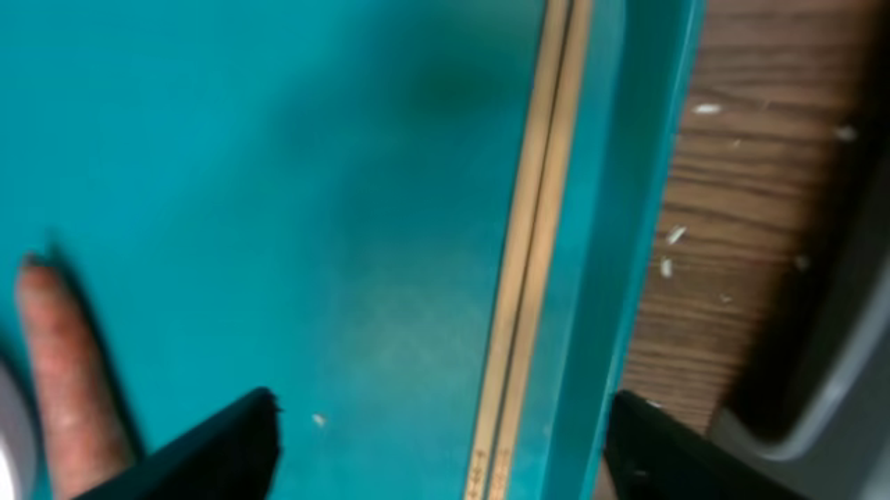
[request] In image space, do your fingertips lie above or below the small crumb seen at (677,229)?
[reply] below
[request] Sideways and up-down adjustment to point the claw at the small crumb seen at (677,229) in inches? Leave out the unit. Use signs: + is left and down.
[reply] -3.0, -0.7
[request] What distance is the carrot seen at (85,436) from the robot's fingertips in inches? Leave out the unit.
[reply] 6.2
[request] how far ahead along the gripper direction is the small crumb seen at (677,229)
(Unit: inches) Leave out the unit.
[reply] 2.5
